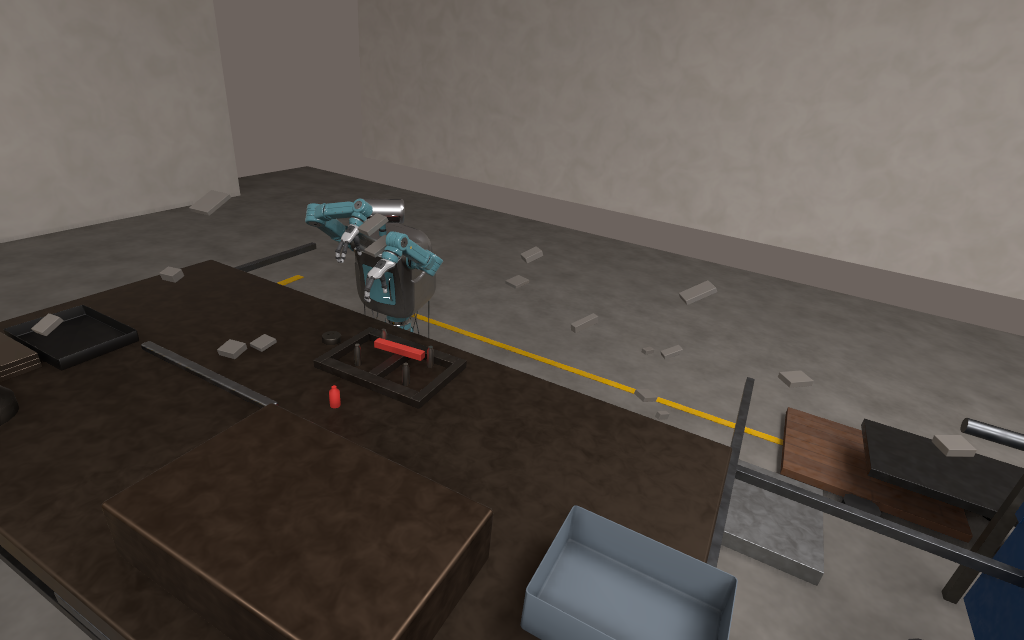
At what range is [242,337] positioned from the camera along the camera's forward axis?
2.249 metres

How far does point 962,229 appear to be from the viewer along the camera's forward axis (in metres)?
6.221

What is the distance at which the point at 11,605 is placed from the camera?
79.32 inches

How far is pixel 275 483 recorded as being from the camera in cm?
131.6

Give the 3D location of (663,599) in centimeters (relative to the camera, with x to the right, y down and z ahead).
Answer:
(37.9, 70.0, 132.7)

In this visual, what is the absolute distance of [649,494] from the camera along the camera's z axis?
1.650m

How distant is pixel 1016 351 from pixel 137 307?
269.31 inches

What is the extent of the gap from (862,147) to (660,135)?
2.423 metres

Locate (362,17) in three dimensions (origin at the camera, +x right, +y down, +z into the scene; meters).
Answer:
(-2.503, -5.065, 8.877)

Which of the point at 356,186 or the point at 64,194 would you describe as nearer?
the point at 64,194

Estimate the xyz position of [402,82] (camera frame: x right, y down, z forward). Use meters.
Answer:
(-1.854, -4.021, 8.976)

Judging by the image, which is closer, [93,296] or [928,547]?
[928,547]

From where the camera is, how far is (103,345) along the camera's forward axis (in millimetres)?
2031

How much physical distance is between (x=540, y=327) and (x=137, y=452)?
3.174 m

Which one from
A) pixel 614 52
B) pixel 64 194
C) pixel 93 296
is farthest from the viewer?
pixel 614 52

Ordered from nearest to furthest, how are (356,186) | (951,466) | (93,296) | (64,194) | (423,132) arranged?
1. (93,296)
2. (951,466)
3. (64,194)
4. (356,186)
5. (423,132)

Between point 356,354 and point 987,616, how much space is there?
2388 millimetres

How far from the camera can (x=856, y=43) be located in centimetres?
605.1

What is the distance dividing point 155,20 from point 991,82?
887.6 centimetres

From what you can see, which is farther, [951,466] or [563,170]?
[563,170]

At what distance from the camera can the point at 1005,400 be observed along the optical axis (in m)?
4.083

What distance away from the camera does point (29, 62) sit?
15.659ft

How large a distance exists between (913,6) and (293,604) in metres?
7.751
